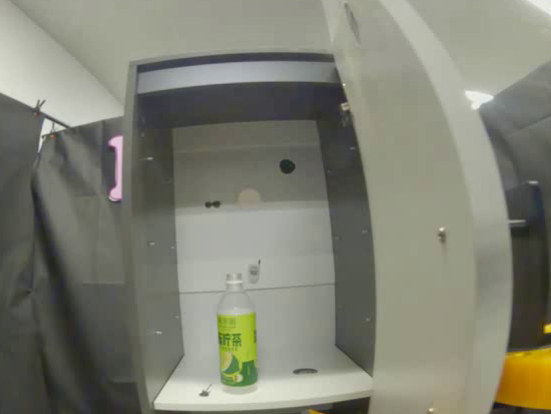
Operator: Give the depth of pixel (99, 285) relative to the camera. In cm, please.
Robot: 101.4 centimeters
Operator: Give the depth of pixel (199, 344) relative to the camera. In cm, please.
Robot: 68.1 centimeters
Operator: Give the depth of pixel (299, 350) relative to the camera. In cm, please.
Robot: 66.0 centimeters
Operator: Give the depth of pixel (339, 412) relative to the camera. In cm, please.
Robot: 53.4 centimeters
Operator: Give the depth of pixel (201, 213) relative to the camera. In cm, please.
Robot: 75.6 centimeters
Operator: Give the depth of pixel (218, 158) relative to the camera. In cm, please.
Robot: 79.0 centimeters
